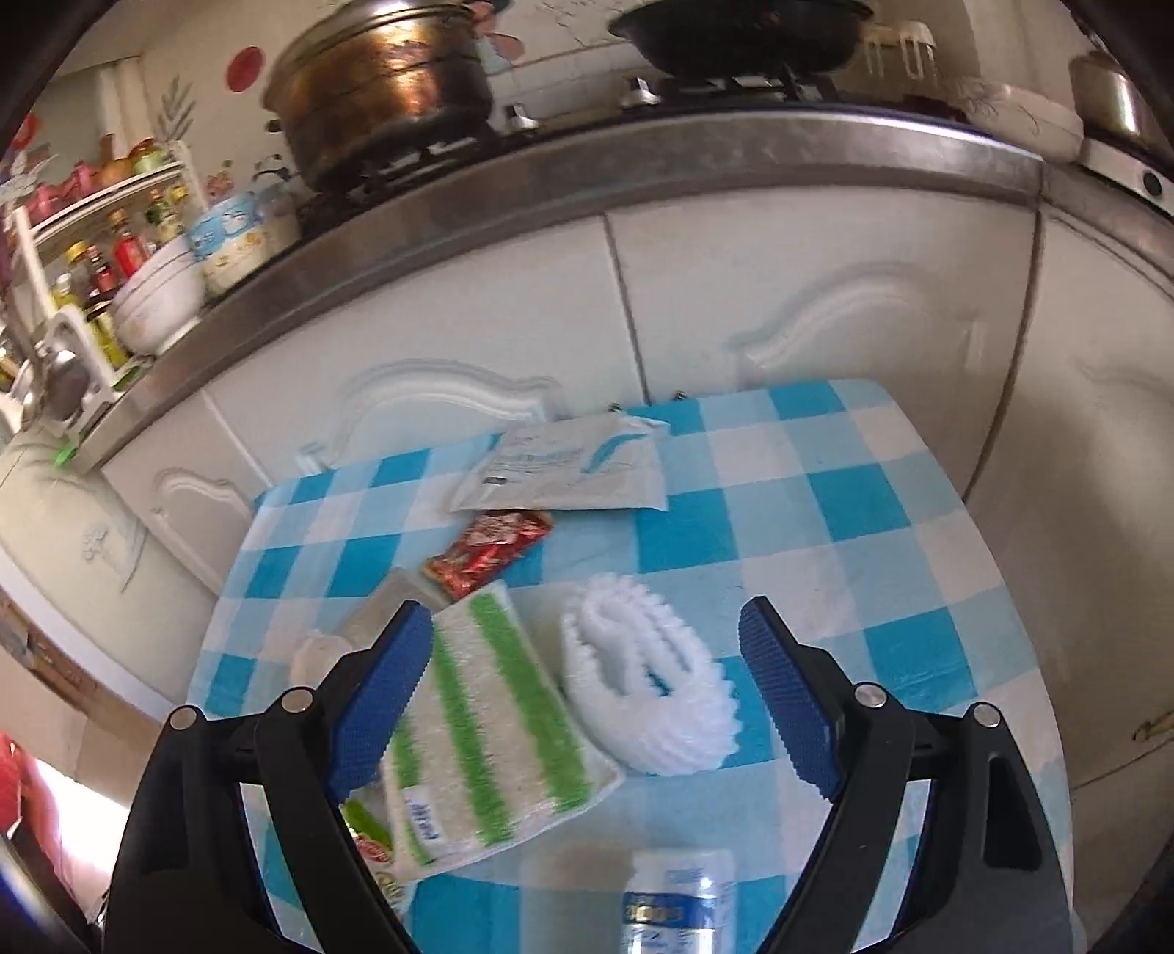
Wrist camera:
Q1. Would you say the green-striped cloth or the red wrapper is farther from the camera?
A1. Looking at the green-striped cloth and the red wrapper, the one further back is the red wrapper.

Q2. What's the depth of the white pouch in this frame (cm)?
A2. Measured from the camera, the white pouch is 28.6 cm away.

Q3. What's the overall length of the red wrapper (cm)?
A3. Taking its longest dimension, the red wrapper measures about 7.4 cm.

